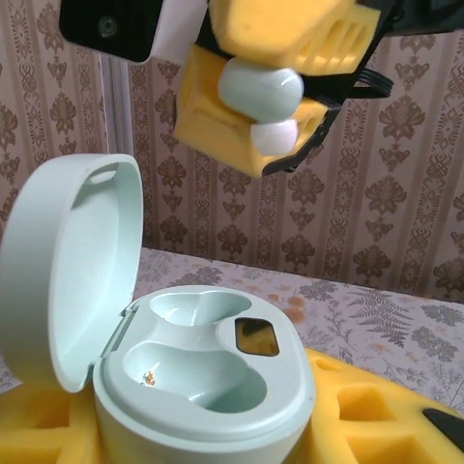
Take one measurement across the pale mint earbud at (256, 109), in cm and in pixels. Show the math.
True span ≈ 1.9 cm
Opposite edges: (252, 143), (263, 68)
Span in pixels = √((263 - 252)² + (143 - 68)²) = 76 px
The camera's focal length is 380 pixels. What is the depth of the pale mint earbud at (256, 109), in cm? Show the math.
Depth = focal length × true span / span in pixels = 380 × 1.9 / 76 = 9.5 cm
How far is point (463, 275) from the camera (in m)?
0.673
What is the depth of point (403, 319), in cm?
59.7
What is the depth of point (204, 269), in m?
0.748
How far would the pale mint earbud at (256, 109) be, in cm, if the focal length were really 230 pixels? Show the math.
Depth = focal length × true span / span in pixels = 230 × 1.9 / 76 = 5.8 cm
